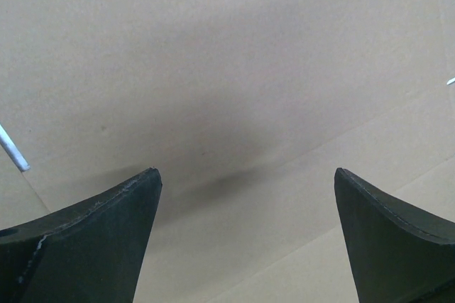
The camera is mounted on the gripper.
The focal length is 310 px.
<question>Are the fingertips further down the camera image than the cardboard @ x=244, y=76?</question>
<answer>yes</answer>
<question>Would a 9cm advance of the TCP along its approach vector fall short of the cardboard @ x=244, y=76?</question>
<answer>no</answer>
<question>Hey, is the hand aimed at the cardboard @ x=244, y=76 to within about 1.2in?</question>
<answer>yes</answer>
